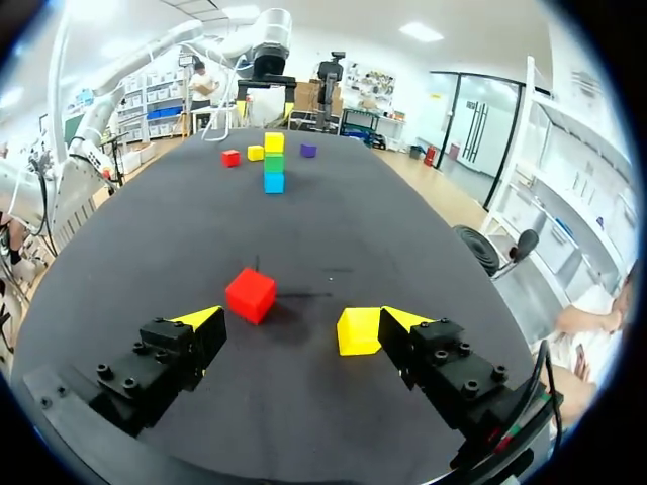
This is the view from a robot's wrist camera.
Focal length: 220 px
- closest to cam between point column 291, row 175 and point column 201, row 298?
- point column 201, row 298
- Is point column 156, row 111 nearer the camera than the red cube at column 251, row 293 is? Answer yes or no.
- no
- the depth at point column 233, row 187?
- about 353 mm
- How far is point column 256, row 185 from me, looking through this camera?
- about 368 mm
- What's the depth of point column 487, row 193 in this frame?
- about 2616 mm
- In the actual world, the red cube at column 251, row 293 is how far from point column 347, row 251?
- about 137 mm
- Distance from point column 487, row 193 to point column 201, row 298?
- about 4019 mm
- Please report the distance between the lens and point column 347, row 251.
- about 255 mm
